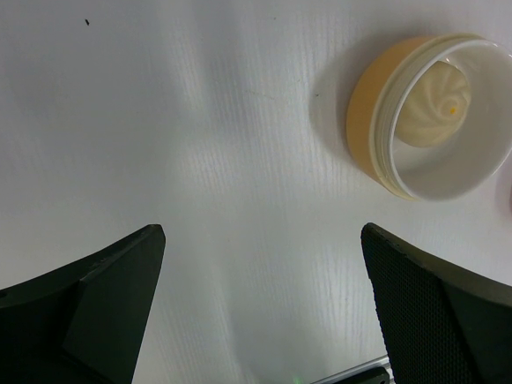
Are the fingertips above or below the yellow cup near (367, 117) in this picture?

The fingertips appear below the yellow cup near (367, 117) in the picture.

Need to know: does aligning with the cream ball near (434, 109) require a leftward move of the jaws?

Nope

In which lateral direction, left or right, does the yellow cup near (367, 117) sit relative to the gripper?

Should be right.

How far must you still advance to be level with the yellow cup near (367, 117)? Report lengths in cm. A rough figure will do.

It's 10 centimeters.

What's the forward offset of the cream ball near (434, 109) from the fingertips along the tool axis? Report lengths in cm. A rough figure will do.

Around 10 centimeters forward.

